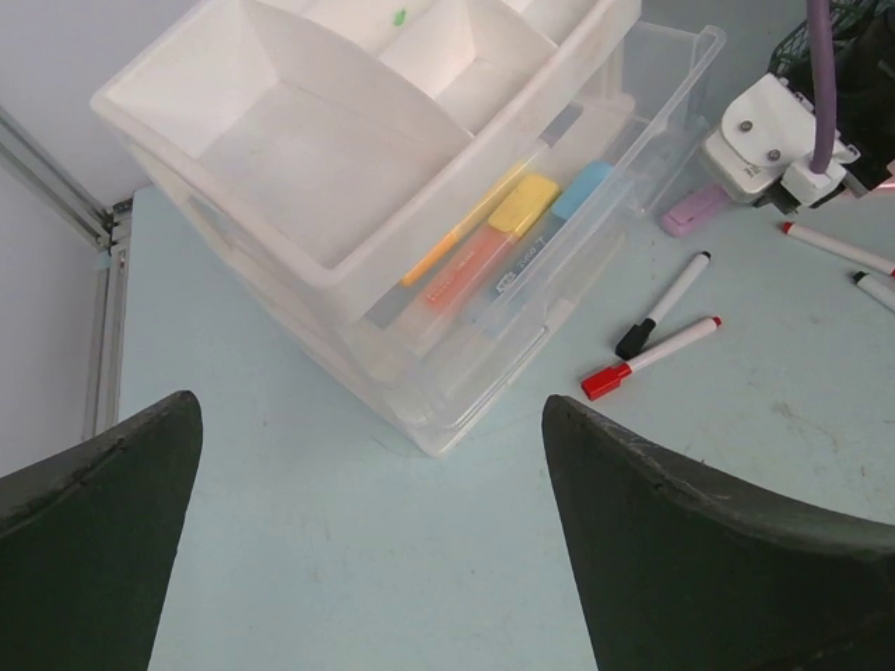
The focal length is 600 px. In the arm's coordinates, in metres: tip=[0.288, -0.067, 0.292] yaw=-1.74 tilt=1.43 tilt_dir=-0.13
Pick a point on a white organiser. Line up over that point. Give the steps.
White organiser: pixel (323, 125)
Where the gripper would land: (503, 586)
Offset right in the picture ≈ -0.047 m
Offset up in the picture ≈ 0.206 m
Picture right, in the arm's axes = (cos(yaw), sin(yaw)) = (cos(-1.74), sin(-1.74)) = (-0.168, -0.986)
Picture up, in the arm's axes = (-sin(yaw), cos(yaw)) = (0.986, -0.168)
Move = offset right * picture right + offset up * picture up = -0.047 * (-0.168, -0.986) + 0.206 * (0.986, -0.168) = (0.211, 0.012) m
New position = tip + move = (0.288, -0.067) + (0.211, 0.012) = (0.499, -0.055) m
Length of the move = sqrt(0.211^2 + 0.012^2) = 0.211 m
Lined up before moving (within 0.02 m)? 0.211 >= 0.02, so no
